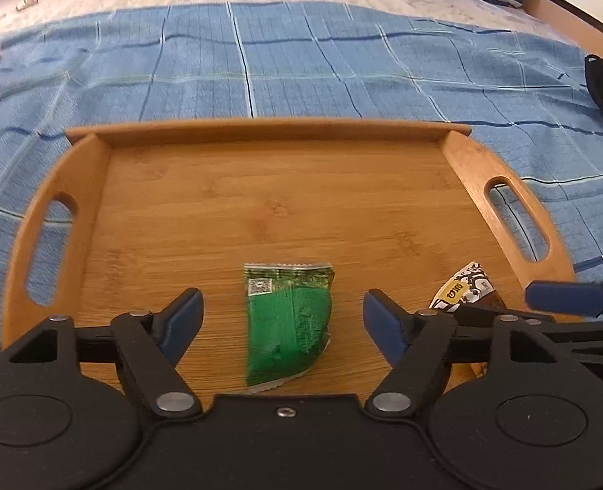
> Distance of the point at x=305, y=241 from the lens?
~23.8 cm
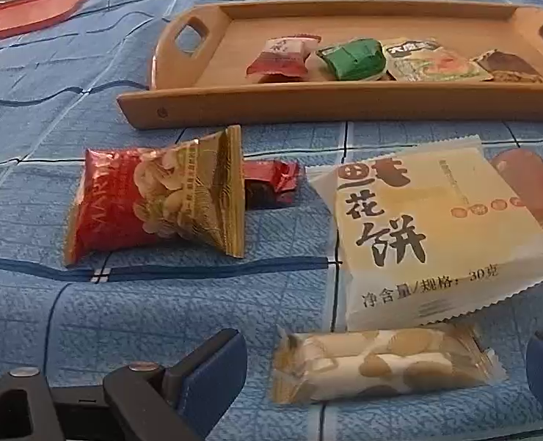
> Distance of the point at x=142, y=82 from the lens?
~42.0 cm
